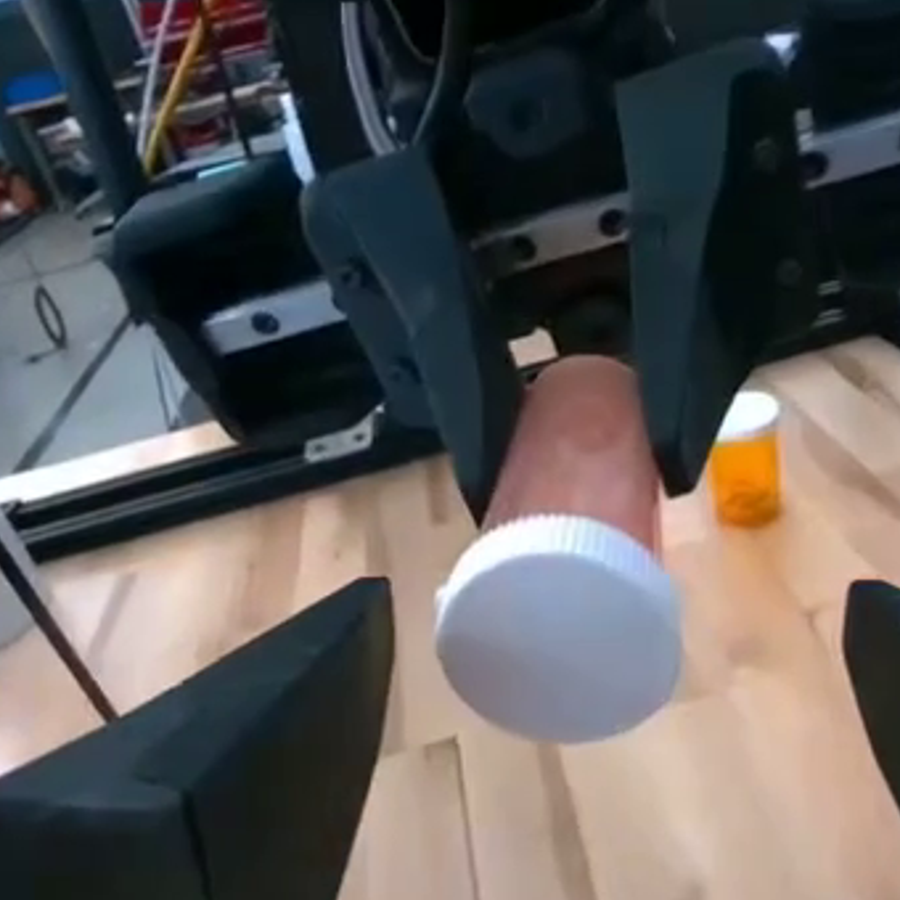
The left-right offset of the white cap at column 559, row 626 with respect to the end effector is 0.8 centimetres left.
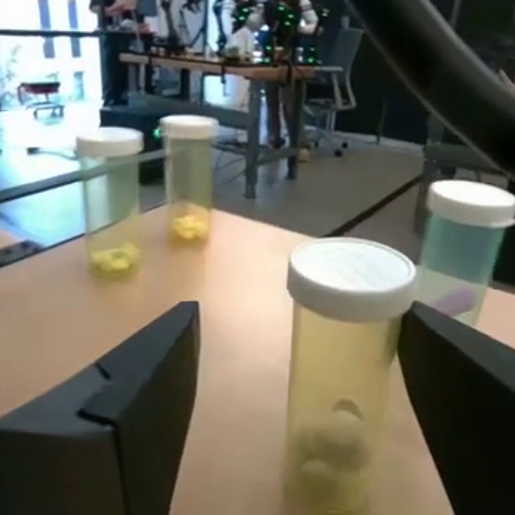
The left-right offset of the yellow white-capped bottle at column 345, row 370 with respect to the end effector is 0.7 centimetres right.
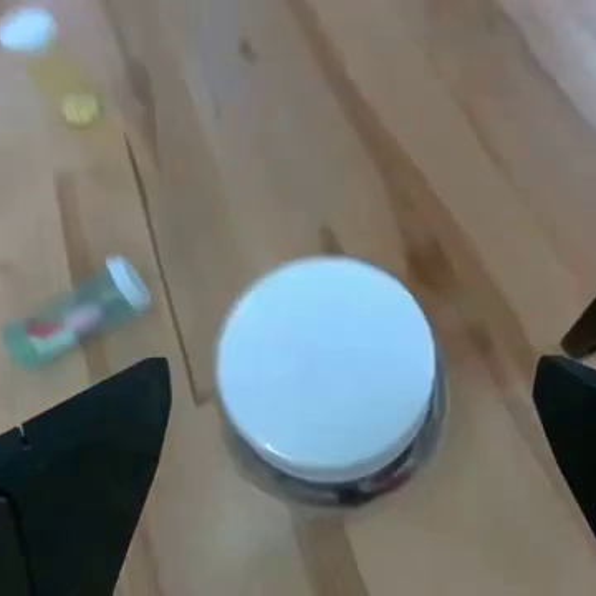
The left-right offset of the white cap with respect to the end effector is 0.8 centimetres left.
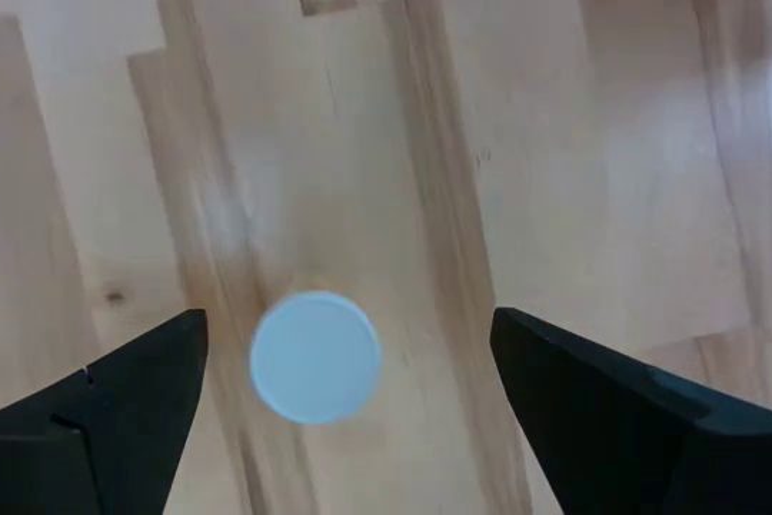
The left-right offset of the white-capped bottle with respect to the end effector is 1.1 centimetres left.
